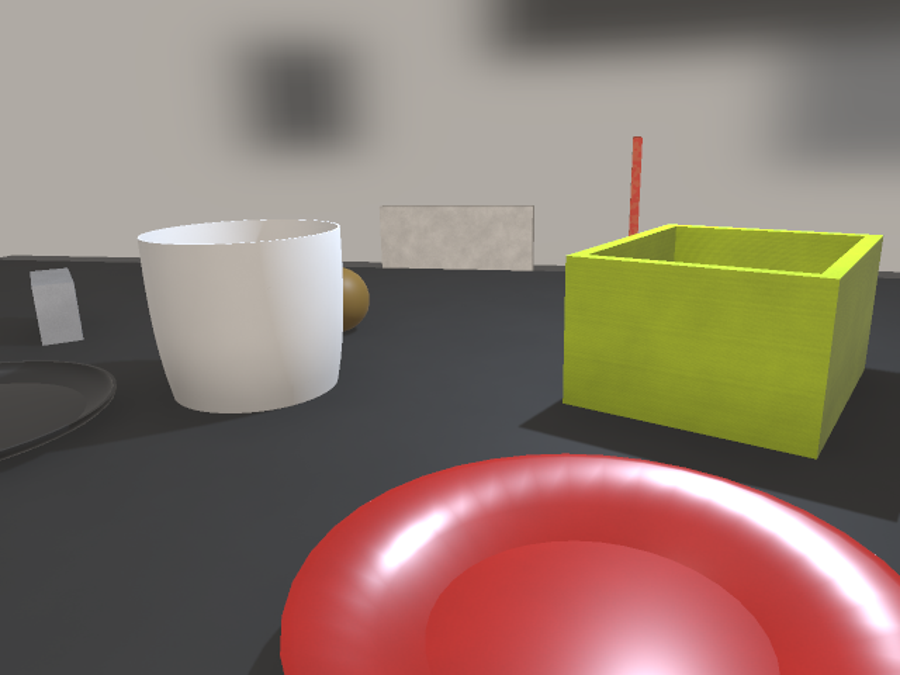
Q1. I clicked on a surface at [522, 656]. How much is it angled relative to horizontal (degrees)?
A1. 0°.

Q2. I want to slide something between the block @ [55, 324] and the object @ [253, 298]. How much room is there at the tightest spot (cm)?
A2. 12.8 centimetres.

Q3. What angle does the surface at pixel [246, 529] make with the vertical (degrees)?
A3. 90°.

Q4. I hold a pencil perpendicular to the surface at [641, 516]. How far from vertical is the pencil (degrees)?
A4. 26°.

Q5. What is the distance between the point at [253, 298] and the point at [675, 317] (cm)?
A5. 19.0 centimetres.

